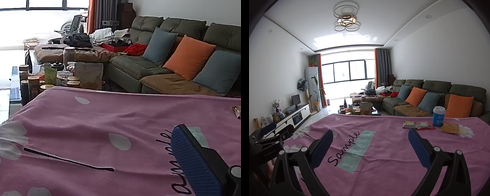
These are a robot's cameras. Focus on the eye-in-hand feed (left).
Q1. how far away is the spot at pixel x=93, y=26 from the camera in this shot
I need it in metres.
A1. 3.58

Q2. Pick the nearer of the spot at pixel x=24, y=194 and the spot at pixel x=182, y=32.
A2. spot at pixel x=24, y=194

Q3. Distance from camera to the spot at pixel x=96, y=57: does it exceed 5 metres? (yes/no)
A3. no

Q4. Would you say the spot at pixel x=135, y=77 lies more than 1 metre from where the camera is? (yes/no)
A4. yes

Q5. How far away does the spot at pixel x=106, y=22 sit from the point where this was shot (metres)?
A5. 3.42

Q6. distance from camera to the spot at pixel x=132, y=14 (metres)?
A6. 3.44

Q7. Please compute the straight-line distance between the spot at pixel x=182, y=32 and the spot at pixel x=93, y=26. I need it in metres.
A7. 1.91

